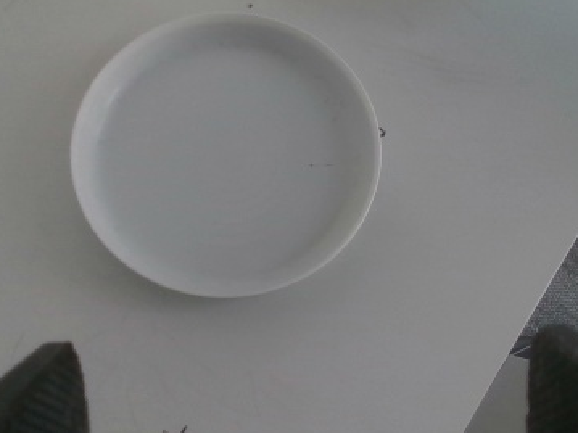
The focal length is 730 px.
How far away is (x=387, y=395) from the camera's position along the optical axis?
386 mm

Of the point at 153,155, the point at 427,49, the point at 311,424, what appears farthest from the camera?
the point at 427,49

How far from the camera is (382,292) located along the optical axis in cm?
40.9

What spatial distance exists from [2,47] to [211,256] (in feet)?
0.690

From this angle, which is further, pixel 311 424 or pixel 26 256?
pixel 26 256

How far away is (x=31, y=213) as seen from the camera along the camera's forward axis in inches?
17.18

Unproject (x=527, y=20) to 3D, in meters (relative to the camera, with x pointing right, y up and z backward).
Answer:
(0.157, 0.129, -0.480)

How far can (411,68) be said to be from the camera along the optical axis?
46.7 cm

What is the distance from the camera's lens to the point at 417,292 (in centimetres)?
40.9

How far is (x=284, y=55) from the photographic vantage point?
1.455 ft

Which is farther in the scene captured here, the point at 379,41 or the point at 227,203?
the point at 379,41

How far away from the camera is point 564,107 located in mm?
457

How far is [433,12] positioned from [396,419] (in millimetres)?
266

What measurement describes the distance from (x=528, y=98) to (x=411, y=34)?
8.6cm

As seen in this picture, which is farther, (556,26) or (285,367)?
(556,26)

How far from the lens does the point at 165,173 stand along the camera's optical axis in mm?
420

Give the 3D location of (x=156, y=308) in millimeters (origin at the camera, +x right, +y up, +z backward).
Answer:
(-73, -51, -403)

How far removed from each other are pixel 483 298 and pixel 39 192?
26.9 cm

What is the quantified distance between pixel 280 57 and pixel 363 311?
0.533 ft

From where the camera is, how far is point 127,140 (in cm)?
42.6

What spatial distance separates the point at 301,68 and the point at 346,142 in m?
0.055

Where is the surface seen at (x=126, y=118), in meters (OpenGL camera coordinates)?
(-0.096, 0.058, -0.429)

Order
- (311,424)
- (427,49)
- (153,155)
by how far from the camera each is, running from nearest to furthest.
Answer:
1. (311,424)
2. (153,155)
3. (427,49)
